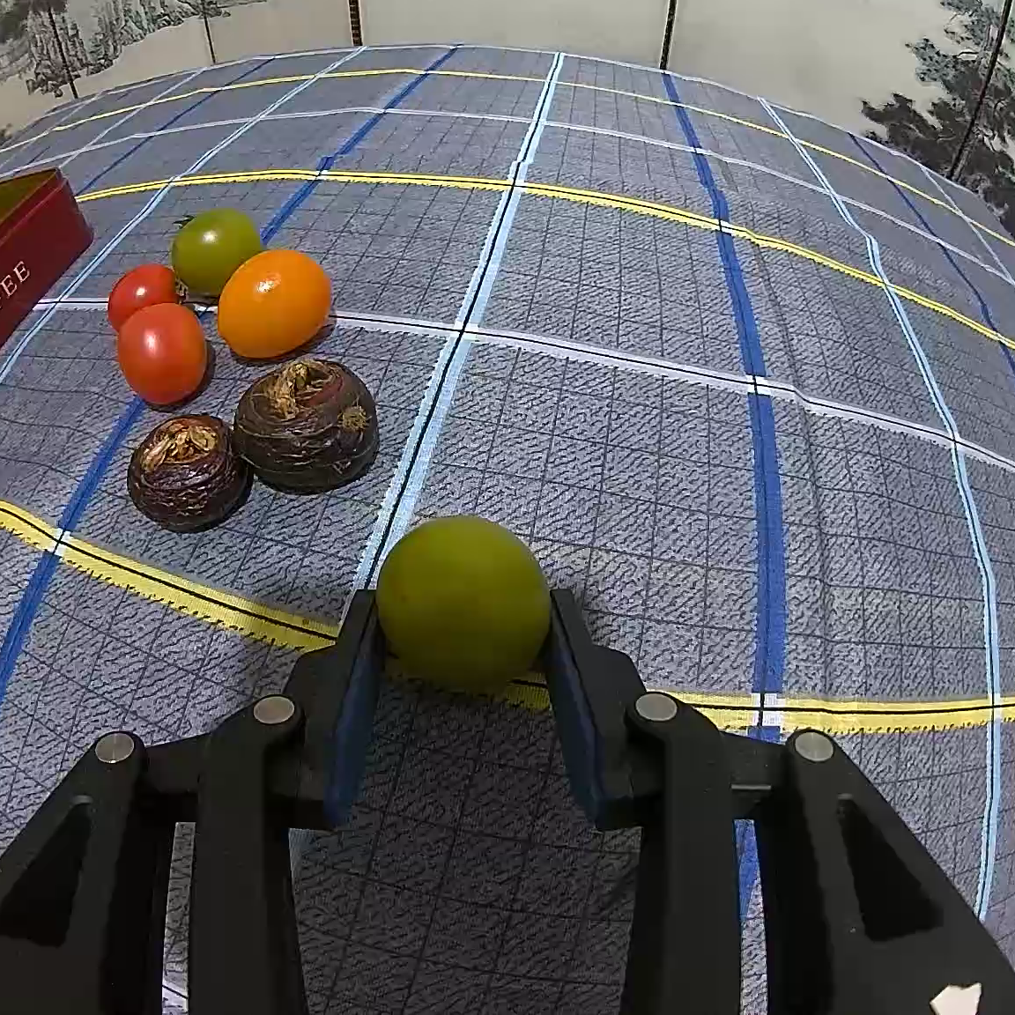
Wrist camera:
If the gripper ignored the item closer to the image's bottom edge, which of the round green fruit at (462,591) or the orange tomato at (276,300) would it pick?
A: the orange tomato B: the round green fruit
A
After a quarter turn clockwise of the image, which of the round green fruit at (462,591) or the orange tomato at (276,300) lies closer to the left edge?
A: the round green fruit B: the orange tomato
A
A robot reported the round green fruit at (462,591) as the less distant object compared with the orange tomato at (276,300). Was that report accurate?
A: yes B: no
A
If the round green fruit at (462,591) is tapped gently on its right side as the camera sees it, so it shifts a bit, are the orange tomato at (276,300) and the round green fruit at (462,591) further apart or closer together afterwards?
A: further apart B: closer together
B
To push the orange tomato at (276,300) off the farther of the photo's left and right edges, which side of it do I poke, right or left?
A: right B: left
B
